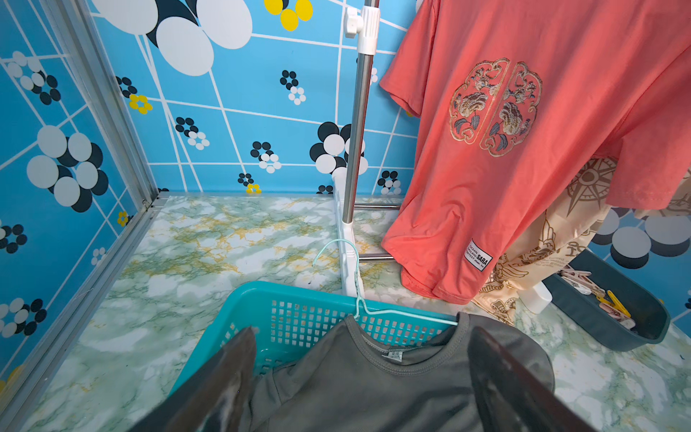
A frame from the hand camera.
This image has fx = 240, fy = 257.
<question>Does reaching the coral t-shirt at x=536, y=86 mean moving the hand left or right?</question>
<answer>Hmm, right.</answer>
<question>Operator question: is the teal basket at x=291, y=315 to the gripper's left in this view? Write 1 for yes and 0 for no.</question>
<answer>1</answer>
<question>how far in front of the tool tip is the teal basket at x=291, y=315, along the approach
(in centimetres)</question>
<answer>Approx. 17.4 cm.</answer>
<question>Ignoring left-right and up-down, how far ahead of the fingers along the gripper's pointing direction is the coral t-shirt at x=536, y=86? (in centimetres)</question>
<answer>It's 31.8 cm.</answer>
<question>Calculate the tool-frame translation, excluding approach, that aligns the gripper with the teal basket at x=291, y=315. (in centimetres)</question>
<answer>Move the gripper 9.2 cm left and 19.9 cm down.</answer>
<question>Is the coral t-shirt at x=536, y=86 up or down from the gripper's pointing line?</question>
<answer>The gripper should go up.</answer>
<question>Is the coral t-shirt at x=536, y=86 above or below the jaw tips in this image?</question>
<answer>The coral t-shirt at x=536, y=86 appears above the jaw tips in the image.</answer>
